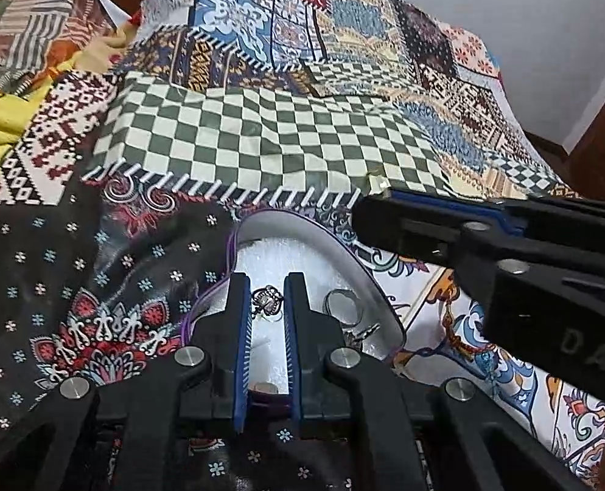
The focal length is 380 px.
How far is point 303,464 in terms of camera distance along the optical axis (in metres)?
0.145

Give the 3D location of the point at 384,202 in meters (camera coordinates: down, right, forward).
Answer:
(-0.014, 0.028, 0.126)

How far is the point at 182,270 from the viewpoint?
7.28 inches

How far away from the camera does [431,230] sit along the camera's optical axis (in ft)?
0.371

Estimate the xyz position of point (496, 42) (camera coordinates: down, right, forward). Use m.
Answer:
(-0.906, 0.948, 1.399)

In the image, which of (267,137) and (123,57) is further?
(123,57)

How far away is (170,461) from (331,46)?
1.883 feet

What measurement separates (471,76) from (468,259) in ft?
2.392

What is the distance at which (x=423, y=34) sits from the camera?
2.068 ft

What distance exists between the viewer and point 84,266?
16.5 centimetres

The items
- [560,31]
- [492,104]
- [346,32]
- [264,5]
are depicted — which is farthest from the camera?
[560,31]

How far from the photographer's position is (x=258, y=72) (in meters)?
0.442

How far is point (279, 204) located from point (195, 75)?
232 mm

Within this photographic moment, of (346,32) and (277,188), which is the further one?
(346,32)

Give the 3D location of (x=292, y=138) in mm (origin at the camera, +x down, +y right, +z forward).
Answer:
(-77, -7, 260)

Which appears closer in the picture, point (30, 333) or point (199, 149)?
point (30, 333)

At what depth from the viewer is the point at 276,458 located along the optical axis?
0.143 m

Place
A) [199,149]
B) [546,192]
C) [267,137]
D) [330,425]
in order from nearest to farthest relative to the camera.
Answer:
1. [330,425]
2. [199,149]
3. [267,137]
4. [546,192]

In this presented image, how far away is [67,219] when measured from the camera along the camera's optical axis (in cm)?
17.2

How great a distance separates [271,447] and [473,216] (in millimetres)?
123

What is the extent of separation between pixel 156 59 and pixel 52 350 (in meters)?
0.330

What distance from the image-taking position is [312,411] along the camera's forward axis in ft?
0.234

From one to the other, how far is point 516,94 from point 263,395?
208.4 centimetres
